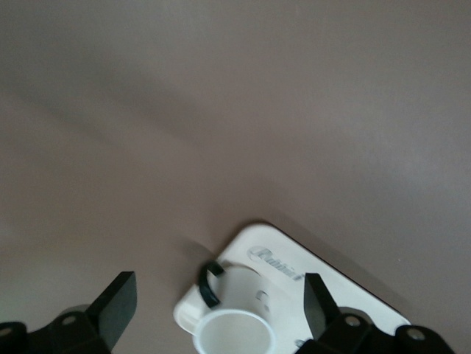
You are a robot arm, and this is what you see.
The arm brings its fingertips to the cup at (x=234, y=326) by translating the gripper 0.5 cm right, 15.5 cm down and 20.9 cm forward.
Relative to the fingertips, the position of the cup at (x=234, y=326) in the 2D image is lower.
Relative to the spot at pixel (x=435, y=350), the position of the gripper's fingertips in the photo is higher.
